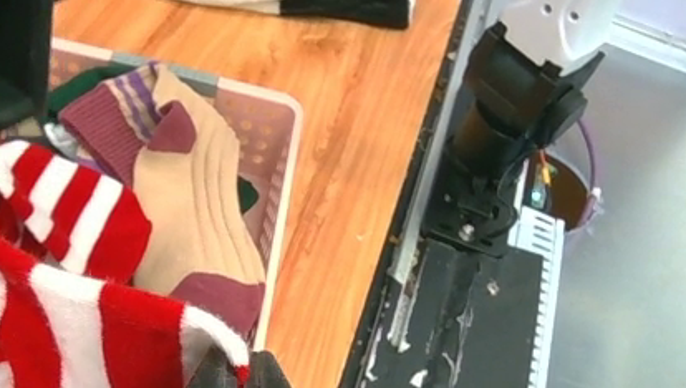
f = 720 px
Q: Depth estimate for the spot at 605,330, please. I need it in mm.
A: 585 millimeters.
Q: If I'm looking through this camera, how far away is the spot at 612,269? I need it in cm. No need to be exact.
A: 63 centimeters.
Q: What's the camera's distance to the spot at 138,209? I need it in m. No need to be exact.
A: 0.42 meters.
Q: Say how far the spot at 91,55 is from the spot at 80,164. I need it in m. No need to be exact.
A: 0.12 meters.
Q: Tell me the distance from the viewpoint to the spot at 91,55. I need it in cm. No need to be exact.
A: 50 centimeters.
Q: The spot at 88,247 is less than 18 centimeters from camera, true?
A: No.
